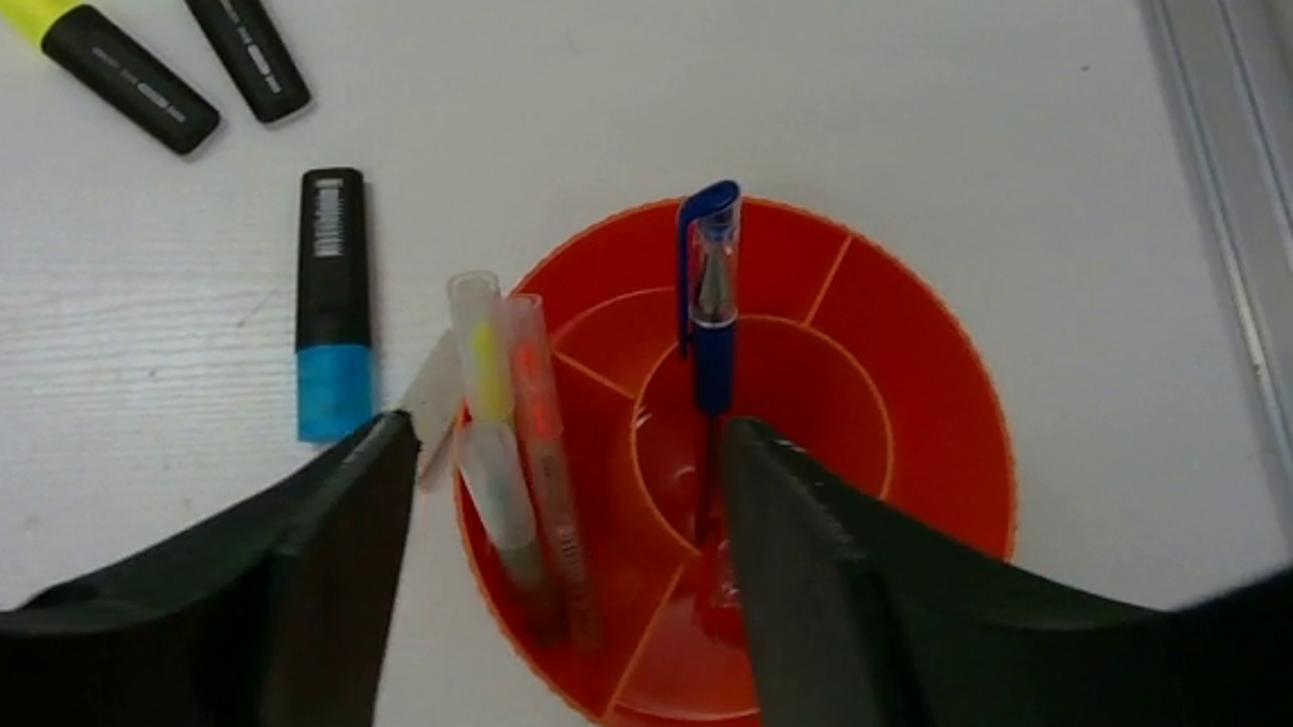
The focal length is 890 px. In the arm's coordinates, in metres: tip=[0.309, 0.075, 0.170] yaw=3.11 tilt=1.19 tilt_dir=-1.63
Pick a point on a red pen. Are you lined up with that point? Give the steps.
Red pen: pixel (540, 441)
Where the gripper would land if lowered vertically: (547, 505)
Error right in the picture ≈ -0.003 m
Error up in the picture ≈ 0.016 m
Picture right, in the arm's axes = (cos(yaw), sin(yaw)) = (cos(3.11), sin(3.11)) = (-1.000, 0.032)
Picture up, in the arm's axes = (-sin(yaw), cos(yaw)) = (-0.032, -1.000)
Move = error right × picture right + error up × picture up = -0.003 × (-1.000, 0.032) + 0.016 × (-0.032, -1.000) = (0.002, -0.016) m
Goal = tip + move = (0.309, 0.075) + (0.002, -0.016) = (0.311, 0.059) m
Distance to move = √(0.002² + (-0.016)²) = 0.016 m
Lined up (within 0.02 m)? 0.016 < 0.02, so yes
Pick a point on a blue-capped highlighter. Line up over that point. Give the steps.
Blue-capped highlighter: pixel (332, 301)
Where the gripper would land if lowered vertically: (547, 505)
Error right in the picture ≈ -0.075 m
Error up in the picture ≈ 0.078 m
Picture right, in the arm's axes = (cos(yaw), sin(yaw)) = (cos(3.11), sin(3.11)) = (-1.000, 0.032)
Picture up, in the arm's axes = (-sin(yaw), cos(yaw)) = (-0.032, -1.000)
Move = error right × picture right + error up × picture up = -0.075 × (-1.000, 0.032) + 0.078 × (-0.032, -1.000) = (0.073, -0.080) m
Goal = tip + move = (0.309, 0.075) + (0.073, -0.080) = (0.382, -0.005) m
Distance to move = √(0.073² + (-0.080)²) = 0.108 m
Lined up before the move (within 0.02 m)? 0.108 ≥ 0.02, so no
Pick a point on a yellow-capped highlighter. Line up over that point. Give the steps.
Yellow-capped highlighter: pixel (104, 57)
Where the gripper would land if lowered vertically: (547, 505)
Error right in the picture ≈ -0.172 m
Error up in the picture ≈ 0.177 m
Picture right, in the arm's axes = (cos(yaw), sin(yaw)) = (cos(3.11), sin(3.11)) = (-1.000, 0.032)
Picture up, in the arm's axes = (-sin(yaw), cos(yaw)) = (-0.032, -1.000)
Move = error right × picture right + error up × picture up = -0.172 × (-1.000, 0.032) + 0.177 × (-0.032, -1.000) = (0.166, -0.183) m
Goal = tip + move = (0.309, 0.075) + (0.166, -0.183) = (0.475, -0.108) m
Distance to move = √(0.166² + (-0.183)²) = 0.247 m
Lined up before the move (within 0.02 m)? 0.247 ≥ 0.02, so no
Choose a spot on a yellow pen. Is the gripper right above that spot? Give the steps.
Yellow pen: pixel (490, 427)
Where the gripper would land if lowered vertically: (547, 505)
Error right in the picture ≈ -0.015 m
Error up in the picture ≈ 0.017 m
Picture right, in the arm's axes = (cos(yaw), sin(yaw)) = (cos(3.11), sin(3.11)) = (-1.000, 0.032)
Picture up, in the arm's axes = (-sin(yaw), cos(yaw)) = (-0.032, -1.000)
Move = error right × picture right + error up × picture up = -0.015 × (-1.000, 0.032) + 0.017 × (-0.032, -1.000) = (0.014, -0.017) m
Goal = tip + move = (0.309, 0.075) + (0.014, -0.017) = (0.323, 0.058) m
Distance to move = √(0.014² + (-0.017)²) = 0.022 m
Lined up (within 0.02 m)? 0.022 ≥ 0.02, so no
